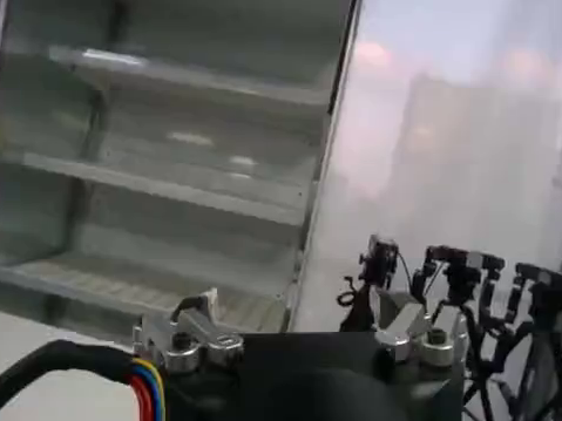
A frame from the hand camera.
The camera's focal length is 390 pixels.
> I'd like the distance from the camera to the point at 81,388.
Roughly 59.8 centimeters from the viewpoint.
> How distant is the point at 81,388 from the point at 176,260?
Looks like 93.2 centimeters.
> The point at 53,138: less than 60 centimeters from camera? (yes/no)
No
